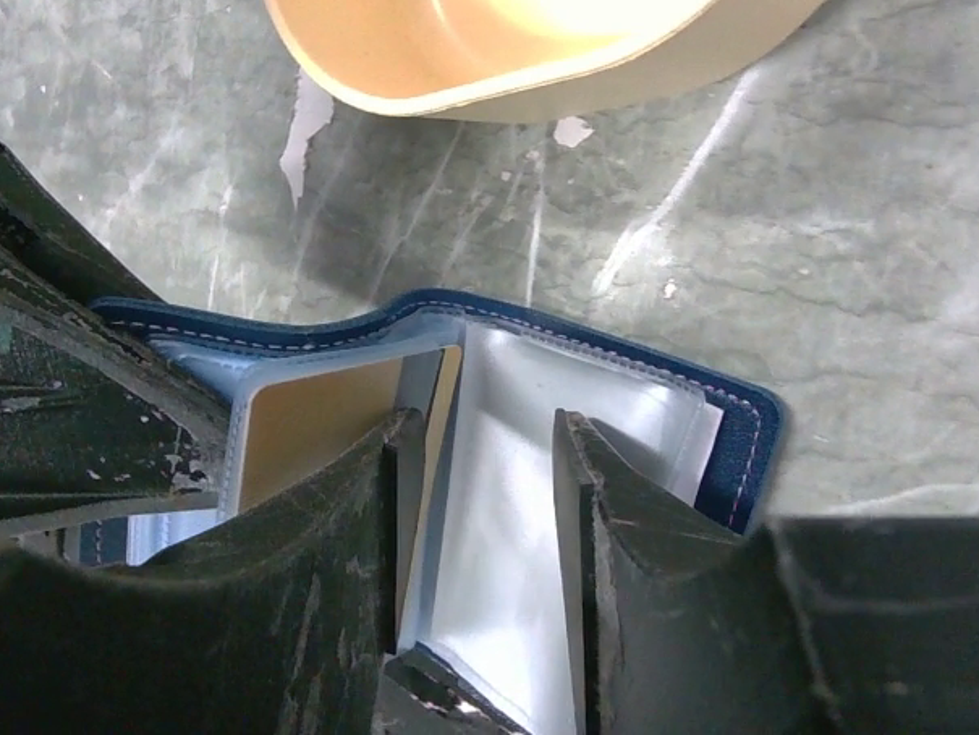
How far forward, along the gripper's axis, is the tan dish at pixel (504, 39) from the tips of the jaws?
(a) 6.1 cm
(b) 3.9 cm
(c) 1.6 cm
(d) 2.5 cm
a
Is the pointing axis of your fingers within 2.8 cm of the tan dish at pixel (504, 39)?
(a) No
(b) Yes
a
